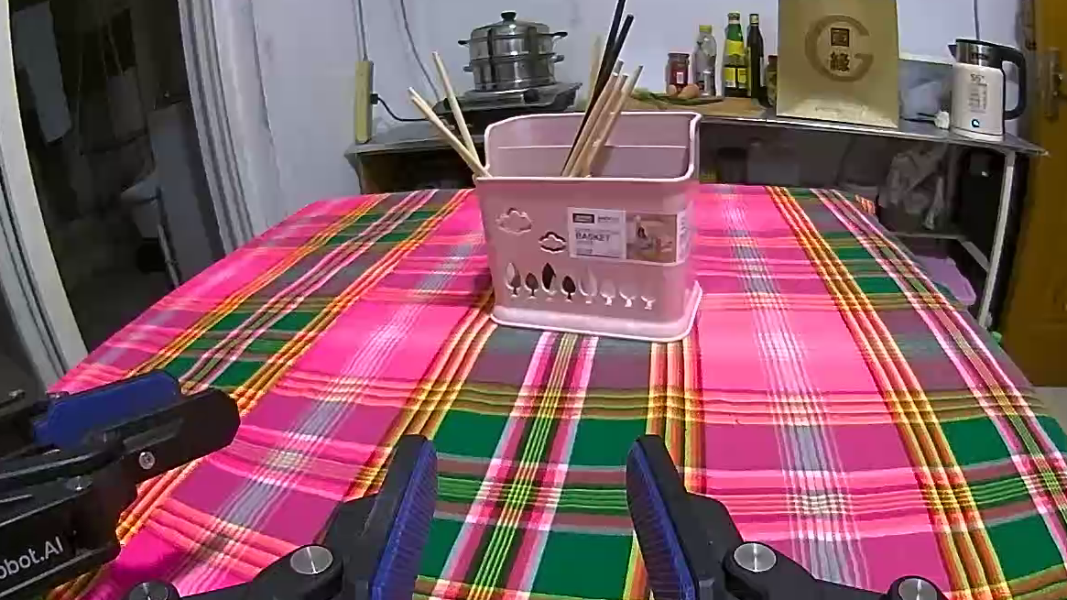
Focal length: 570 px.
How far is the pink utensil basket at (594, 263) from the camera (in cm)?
39.0
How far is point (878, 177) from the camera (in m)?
1.351
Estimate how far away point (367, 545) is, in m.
0.080
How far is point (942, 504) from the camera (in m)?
0.203
